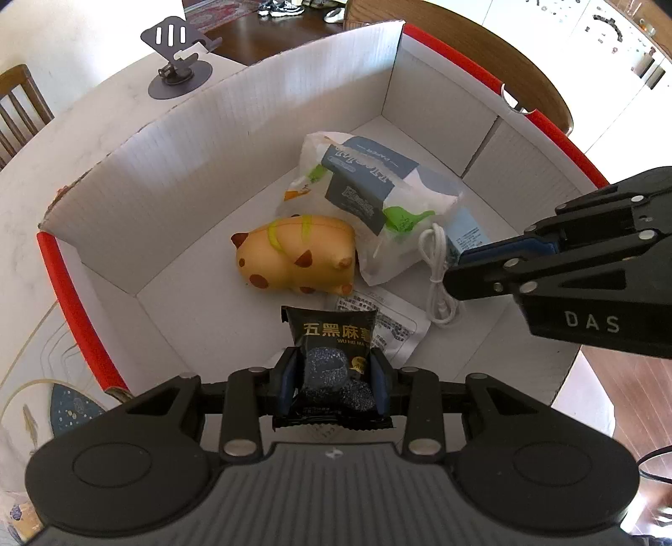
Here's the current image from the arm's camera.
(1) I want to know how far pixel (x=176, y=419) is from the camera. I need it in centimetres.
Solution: 6.5 cm
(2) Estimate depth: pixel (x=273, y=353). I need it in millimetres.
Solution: 197 mm
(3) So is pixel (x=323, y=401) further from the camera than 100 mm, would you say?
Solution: Yes
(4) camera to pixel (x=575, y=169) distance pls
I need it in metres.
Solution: 0.159 m
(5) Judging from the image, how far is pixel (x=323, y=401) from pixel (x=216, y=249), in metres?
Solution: 0.141 m
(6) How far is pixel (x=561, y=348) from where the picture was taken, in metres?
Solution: 0.113 m
